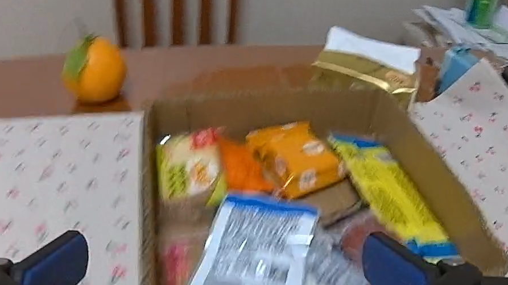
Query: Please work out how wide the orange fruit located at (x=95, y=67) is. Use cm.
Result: approximately 7.7 centimeters
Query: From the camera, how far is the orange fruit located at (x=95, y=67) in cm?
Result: approximately 47.7 centimeters
